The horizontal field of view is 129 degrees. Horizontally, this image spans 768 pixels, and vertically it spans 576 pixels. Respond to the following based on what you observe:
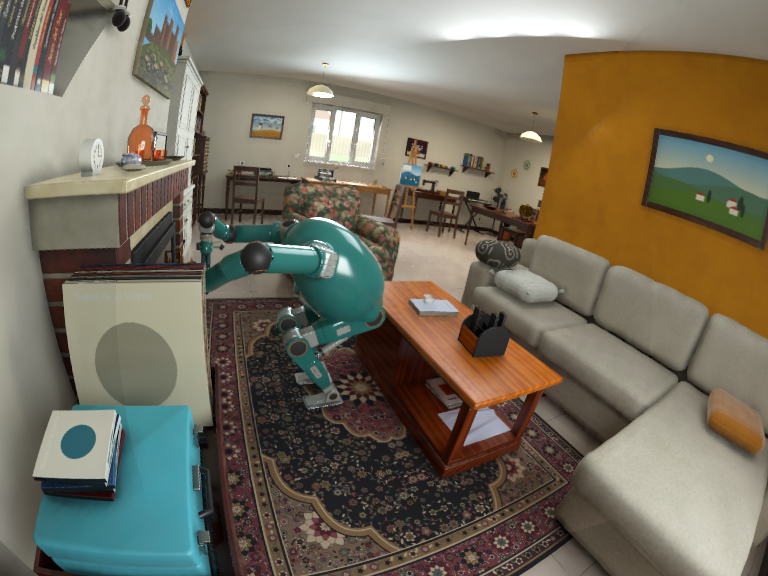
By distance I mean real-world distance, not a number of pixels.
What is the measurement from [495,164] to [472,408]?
309.86 inches

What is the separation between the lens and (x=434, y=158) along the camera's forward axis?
704.3 centimetres

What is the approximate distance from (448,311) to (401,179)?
4.720 m

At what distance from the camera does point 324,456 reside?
133.6 centimetres

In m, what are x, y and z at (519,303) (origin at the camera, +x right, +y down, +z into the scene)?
(0.932, 0.107, 2.224)

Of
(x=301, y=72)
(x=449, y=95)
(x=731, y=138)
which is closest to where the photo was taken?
(x=731, y=138)

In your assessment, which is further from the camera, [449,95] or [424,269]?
[449,95]

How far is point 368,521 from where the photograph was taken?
41.73 inches

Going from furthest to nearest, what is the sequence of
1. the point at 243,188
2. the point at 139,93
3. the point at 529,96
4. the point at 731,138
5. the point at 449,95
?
the point at 243,188 > the point at 449,95 > the point at 529,96 > the point at 731,138 > the point at 139,93

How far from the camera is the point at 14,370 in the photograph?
1.258ft

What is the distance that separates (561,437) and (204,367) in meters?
1.806

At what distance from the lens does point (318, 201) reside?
307.6 centimetres

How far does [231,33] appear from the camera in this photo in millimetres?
2907

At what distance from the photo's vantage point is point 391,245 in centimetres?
310.3

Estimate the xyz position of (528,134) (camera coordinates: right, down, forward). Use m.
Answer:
(2.374, -2.522, 4.886)

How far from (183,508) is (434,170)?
7.530 meters

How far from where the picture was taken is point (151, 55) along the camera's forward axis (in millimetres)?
1035

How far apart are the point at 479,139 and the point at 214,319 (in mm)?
7159

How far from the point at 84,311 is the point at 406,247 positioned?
15.905 ft

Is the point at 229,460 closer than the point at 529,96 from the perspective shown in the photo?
Yes

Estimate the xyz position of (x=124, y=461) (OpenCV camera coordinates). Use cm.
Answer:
(-39.7, 26.5, 36.9)

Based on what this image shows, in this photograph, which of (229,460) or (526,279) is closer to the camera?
(229,460)

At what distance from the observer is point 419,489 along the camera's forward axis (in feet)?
4.058
